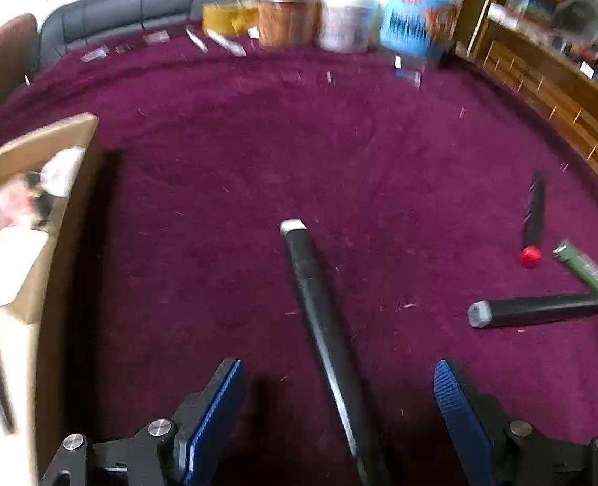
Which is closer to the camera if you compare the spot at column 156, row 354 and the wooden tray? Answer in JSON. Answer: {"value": "spot at column 156, row 354"}
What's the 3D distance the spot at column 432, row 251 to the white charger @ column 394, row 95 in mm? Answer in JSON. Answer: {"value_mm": null}
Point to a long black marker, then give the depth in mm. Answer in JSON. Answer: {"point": [335, 361], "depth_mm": 125}
